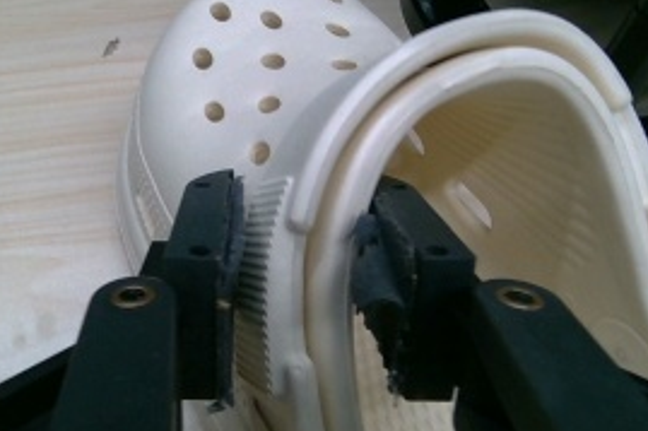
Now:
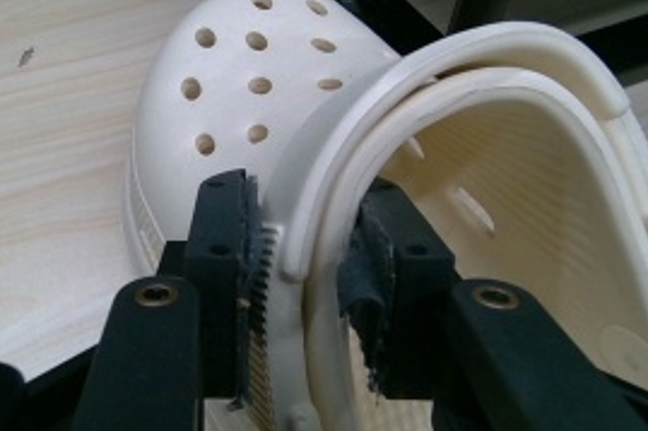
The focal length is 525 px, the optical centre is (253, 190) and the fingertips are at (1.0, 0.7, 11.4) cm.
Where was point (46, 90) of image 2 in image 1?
[128, 84]
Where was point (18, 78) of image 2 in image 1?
[100, 68]
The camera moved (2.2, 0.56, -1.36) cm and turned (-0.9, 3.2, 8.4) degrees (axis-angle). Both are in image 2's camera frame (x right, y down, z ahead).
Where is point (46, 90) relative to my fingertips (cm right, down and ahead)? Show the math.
In image 1: (128, 84)
Lens distortion: small
Corrected for the turn = (128, 84) rotated by (0.9, -3.2, -8.4) degrees = (81, 96)
Disparity in x = 81 - 46 = 35 px
Pixels from centre = 81 - 253 = -172 px
Depth = (focal length × move right - pixels from centre × move ahead) / disparity = (525 × 2.2 - (-172) × (-1.36)) / 35 = (1155 - 233.92) / 35 = 921.08 / 35 = 26.3 cm
Right of the camera = (x - centre x) × depth / focal length = (46 - 253) × 26.3 / 525 = -10.4 cm
Down from the camera = (y - centre y) × depth / focal length = (90 - 190) × 26.3 / 525 = -5.0 cm
From the fingertips = (right, down, depth) - fingertips = (-10.4, -5.0, 26.3) - (1.0, 0.7, 11.4) = (-11.4, -5.7, 14.9) cm
Between the fingers? no
